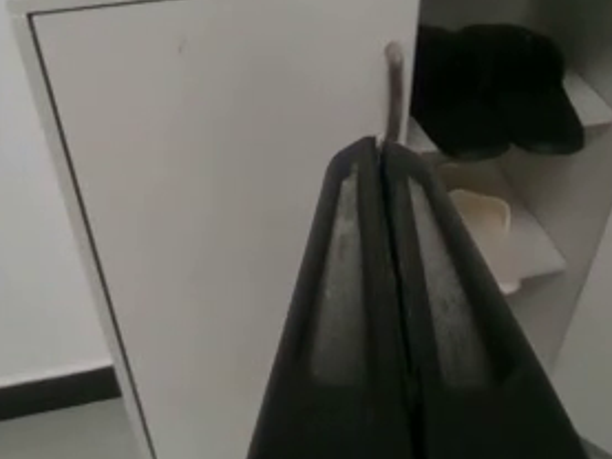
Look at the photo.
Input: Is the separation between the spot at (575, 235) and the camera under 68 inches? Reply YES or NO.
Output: YES
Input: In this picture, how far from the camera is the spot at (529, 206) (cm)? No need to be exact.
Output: 95
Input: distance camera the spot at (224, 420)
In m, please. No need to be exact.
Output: 0.78
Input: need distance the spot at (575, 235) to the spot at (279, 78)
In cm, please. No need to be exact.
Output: 49
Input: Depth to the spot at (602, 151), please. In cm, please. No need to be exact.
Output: 76
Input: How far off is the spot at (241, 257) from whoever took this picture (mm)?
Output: 617
